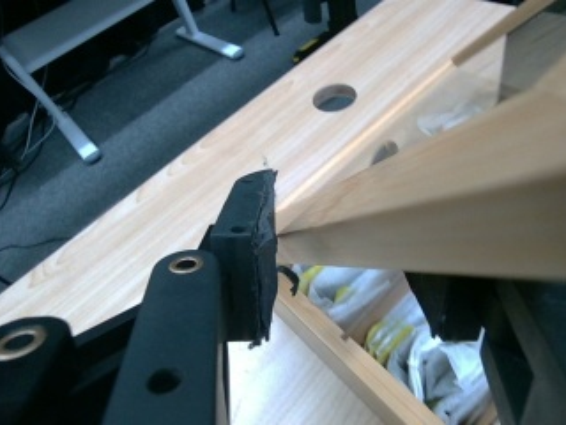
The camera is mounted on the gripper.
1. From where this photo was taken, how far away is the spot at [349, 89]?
43.5 cm
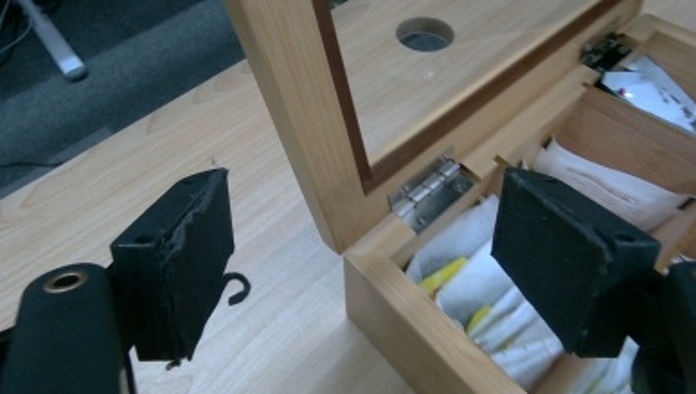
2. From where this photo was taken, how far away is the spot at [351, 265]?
14.7 cm
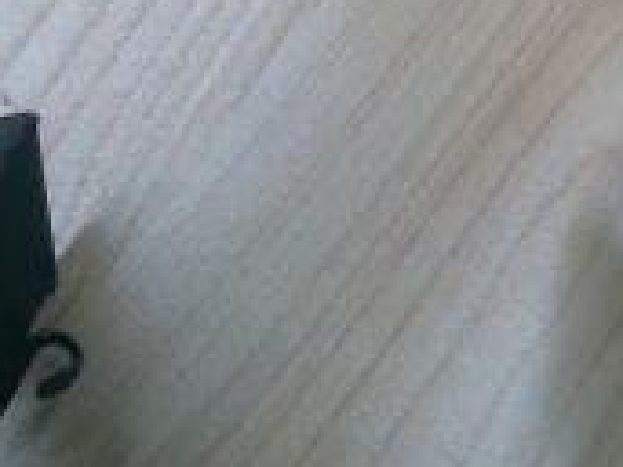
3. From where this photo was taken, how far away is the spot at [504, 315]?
10.1 cm
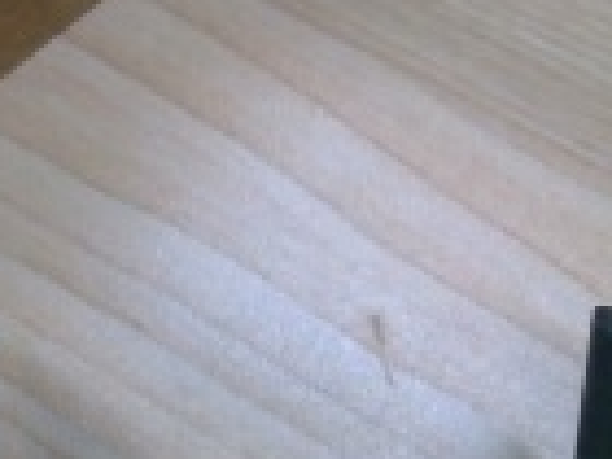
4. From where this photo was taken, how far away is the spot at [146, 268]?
12.2 cm
